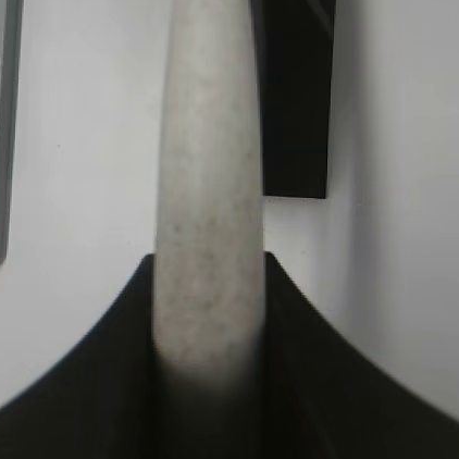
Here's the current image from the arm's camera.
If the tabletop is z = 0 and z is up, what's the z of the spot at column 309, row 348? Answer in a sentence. Measured up from the tabletop, the spot at column 309, row 348 is at 7.2 in.
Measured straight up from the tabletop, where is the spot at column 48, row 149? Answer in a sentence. The spot at column 48, row 149 is 0.0 in above the tabletop.
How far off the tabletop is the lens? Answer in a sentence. The camera is 10.4 in above the tabletop.
